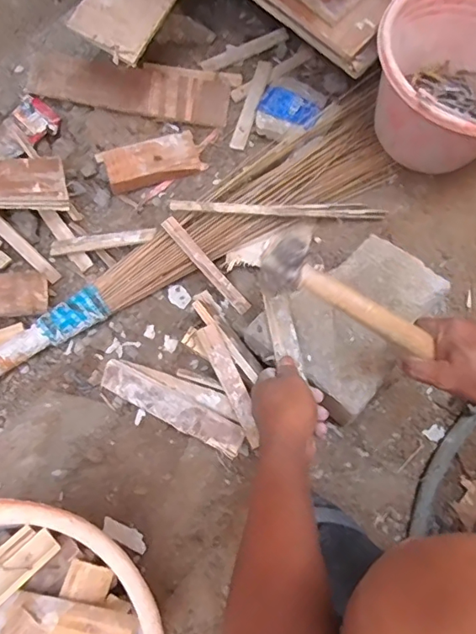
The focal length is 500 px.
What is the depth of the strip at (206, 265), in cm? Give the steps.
Edge pixels: (165, 220), (246, 311)
Physical size ≈ 16.7 cm
Apparent size = √((246 − 165)² + (311 − 220)²) = 122 px
Distance from the camera = focal length × physical size ÷ apparent size = 500 × 16.7 ÷ 122 = 68.4 cm
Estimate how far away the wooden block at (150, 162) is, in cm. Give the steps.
Edge pixels: (106, 174), (202, 147)
Physical size ≈ 15.2 cm
Apparent size = √((202 − 106)² + (174 − 147)²) = 100 px
Distance from the camera = focal length × physical size ÷ apparent size = 500 × 15.2 ÷ 100 = 76.0 cm
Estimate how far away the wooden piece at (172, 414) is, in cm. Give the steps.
Edge pixels: (105, 364), (243, 442)
Physical size ≈ 20.0 cm
Apparent size = √((243 − 105)² + (442 − 364)²) = 159 px
Distance from the camera = focal length × physical size ÷ apparent size = 500 × 20.0 ÷ 159 = 62.9 cm
